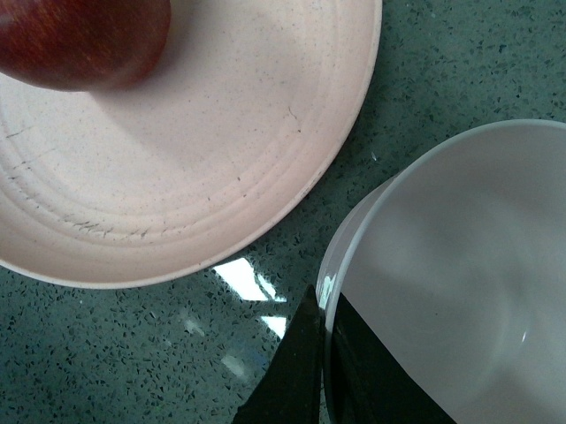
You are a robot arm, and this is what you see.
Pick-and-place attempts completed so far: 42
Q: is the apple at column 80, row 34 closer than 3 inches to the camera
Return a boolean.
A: False
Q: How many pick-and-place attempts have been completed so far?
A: 42 attempts
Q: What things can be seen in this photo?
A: There is a shiny red round object that looks like an apple on a pale plate, a white cup or bowl, and dark gripper fingers over a speckled dark green surface.
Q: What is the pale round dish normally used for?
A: It is normally used for holding or serving food.
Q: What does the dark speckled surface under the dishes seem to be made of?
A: It seems to be made of polished stone, such as granite, or something made to look like it.
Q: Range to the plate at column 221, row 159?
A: 6.7 inches.
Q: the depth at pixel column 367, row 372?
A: 2.7 inches.
